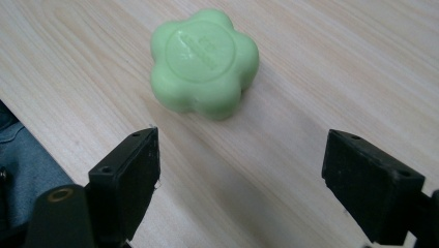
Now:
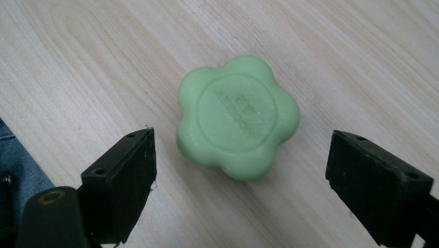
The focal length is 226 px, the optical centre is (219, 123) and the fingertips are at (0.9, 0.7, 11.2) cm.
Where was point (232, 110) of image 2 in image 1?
[196, 49]
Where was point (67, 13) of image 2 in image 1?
[56, 5]
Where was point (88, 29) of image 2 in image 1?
[74, 15]
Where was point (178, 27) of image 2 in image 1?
[153, 7]
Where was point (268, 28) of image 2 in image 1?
[231, 0]
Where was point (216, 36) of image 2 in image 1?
[186, 10]
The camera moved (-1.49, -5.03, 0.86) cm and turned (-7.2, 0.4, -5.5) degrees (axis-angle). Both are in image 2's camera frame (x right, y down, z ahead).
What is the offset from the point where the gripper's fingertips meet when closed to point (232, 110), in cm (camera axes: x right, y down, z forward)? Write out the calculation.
Match in image 1: (196, 49)
Lens distortion: small
Corrected for the turn = (196, 49) rotated by (7.2, -0.4, 5.5) degrees = (202, 14)
Shift in y = 14 - 110 = -96 px
Pixels from centre = 14 - 123 = -109 px
Depth = (focal length * move down - pixels from centre * move ahead) / shift = (226 * (-5.03) - (-109) * 0.86) / (-96) = (-1136.78 - (-93.74)) / (-96) = -1043.04 / (-96) = 10.9 cm
Right of the camera = (x - centre x) * depth / focal length = (232 - 219) * 10.9 / 226 = 0.6 cm
Down from the camera = (y - centre y) * depth / focal length = (110 - 123) * 10.9 / 226 = -0.6 cm
Offset = (right, down, depth) - fingertips = (0.6, -0.6, 10.9) - (0.9, 0.7, 11.2) = (-0.3, -1.3, -0.3) cm
Would the fingertips close on that exact spot? maybe
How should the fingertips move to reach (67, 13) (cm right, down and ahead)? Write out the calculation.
Match in image 1: (56, 5)
Lens distortion: small
Corrected for the turn = (56, 5) rotated by (7.2, -0.4, 5.5) degrees = (54, -52)
Shift in y = -52 - 13 = -65 px
Pixels from centre = -52 - 123 = -175 px
Depth = (focal length * move down - pixels from centre * move ahead) / shift = (226 * (-5.03) - (-175) * 0.86) / (-65) = (-1136.78 - (-150.5)) / (-65) = -986.28 / (-65) = 15.2 cm
Right of the camera = (x - centre x) * depth / focal length = (67 - 219) * 15.2 / 226 = -10.2 cm
Down from the camera = (y - centre y) * depth / focal length = (13 - 123) * 15.2 / 226 = -7.4 cm
Offset = (right, down, depth) - fingertips = (-10.2, -7.4, 15.2) - (0.9, 0.7, 11.2) = (-11.1, -8.1, 4.0) cm
Would the fingertips close on that exact spot? no
